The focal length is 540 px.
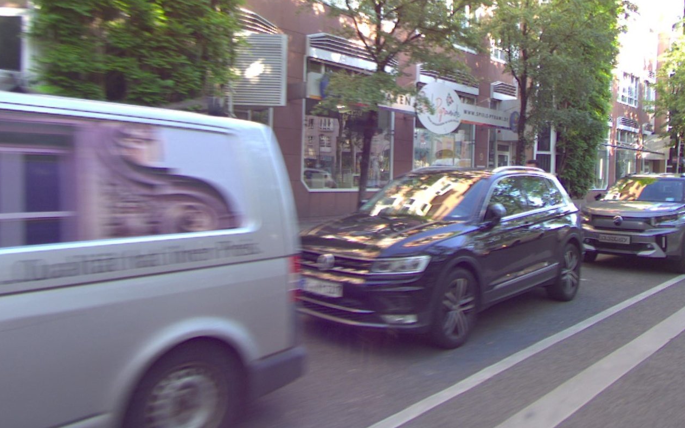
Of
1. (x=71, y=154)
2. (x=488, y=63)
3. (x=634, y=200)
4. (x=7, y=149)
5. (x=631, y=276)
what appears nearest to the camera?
(x=7, y=149)

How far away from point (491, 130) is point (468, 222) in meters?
17.7

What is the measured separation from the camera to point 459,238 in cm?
481

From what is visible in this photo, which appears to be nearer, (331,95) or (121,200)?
(121,200)

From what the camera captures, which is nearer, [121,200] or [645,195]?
[121,200]

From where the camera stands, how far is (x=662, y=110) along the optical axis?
102ft

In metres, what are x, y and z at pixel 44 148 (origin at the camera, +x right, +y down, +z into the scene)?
(-1.32, -0.28, 2.36)

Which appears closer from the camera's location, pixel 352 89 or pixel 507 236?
pixel 507 236

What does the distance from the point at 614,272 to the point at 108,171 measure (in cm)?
824

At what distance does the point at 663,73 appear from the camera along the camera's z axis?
120 feet

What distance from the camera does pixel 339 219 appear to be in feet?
18.5

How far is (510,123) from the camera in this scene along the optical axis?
65.2 feet

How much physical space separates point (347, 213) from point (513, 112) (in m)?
15.9

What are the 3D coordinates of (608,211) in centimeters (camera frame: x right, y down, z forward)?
(495, -5, 1008)

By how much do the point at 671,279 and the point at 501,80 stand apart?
15220mm

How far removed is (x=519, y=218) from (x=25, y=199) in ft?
15.7

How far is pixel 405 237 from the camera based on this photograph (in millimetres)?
4869

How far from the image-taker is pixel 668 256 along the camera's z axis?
8.81m

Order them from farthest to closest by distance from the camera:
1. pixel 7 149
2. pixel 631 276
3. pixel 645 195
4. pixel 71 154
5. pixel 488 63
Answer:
pixel 488 63, pixel 645 195, pixel 631 276, pixel 71 154, pixel 7 149

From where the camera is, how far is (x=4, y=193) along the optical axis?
2.22 metres

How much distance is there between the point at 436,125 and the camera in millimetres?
16583

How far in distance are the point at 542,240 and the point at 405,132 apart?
1214 cm

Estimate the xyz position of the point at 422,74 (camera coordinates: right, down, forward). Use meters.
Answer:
(2.71, -4.56, 18.02)
